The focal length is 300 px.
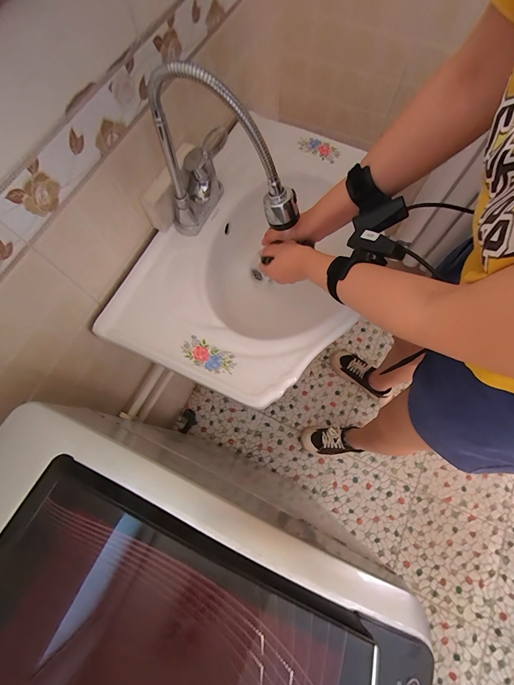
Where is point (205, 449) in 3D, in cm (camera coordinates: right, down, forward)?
(-19.5, 40.8, 112.6)

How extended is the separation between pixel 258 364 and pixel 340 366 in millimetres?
807

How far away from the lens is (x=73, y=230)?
0.426m

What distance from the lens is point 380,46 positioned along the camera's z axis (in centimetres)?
64.5

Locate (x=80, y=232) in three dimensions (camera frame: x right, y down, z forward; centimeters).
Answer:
(-26.2, -16.3, 43.8)

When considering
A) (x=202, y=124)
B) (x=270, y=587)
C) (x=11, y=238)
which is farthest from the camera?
(x=202, y=124)

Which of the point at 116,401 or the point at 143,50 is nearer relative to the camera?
the point at 143,50

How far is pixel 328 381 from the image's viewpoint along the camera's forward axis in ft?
3.987

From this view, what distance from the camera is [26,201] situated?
13.79 inches

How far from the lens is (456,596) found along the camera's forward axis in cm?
95.0

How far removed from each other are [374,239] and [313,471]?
0.945 m

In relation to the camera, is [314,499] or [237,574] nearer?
[237,574]

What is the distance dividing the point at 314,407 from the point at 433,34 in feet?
3.503

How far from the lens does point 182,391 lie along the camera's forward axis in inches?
45.83

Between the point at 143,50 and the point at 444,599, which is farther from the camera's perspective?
the point at 444,599

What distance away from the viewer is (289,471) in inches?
43.40

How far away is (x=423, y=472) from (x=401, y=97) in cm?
115.5

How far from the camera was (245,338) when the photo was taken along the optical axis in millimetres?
514

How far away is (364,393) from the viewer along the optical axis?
3.908ft

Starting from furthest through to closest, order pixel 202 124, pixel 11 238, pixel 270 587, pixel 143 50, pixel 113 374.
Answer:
pixel 113 374
pixel 202 124
pixel 143 50
pixel 11 238
pixel 270 587

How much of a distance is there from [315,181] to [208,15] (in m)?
0.316

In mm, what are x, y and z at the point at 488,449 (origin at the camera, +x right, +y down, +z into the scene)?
(341, 158, 435)

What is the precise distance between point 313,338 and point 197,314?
21.0 centimetres
